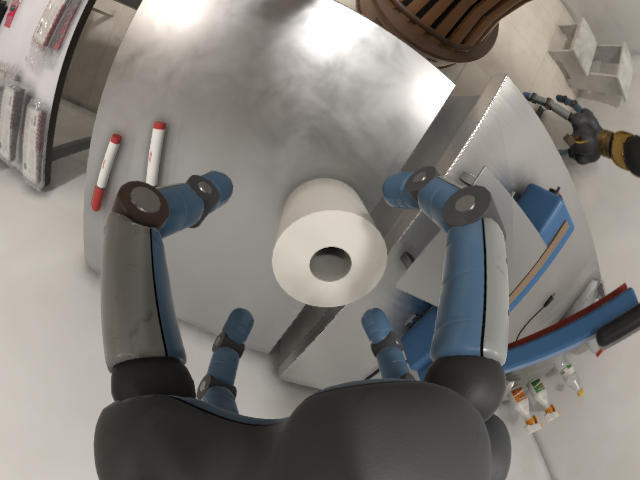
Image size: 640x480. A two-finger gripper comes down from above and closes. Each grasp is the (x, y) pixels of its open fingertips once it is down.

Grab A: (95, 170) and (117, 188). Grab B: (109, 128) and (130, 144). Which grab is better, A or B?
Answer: A

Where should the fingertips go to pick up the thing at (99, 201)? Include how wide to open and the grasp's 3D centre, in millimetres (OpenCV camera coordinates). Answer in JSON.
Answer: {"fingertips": [[97, 166], [117, 182]], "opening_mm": 52, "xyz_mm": [-324, -100, 267]}

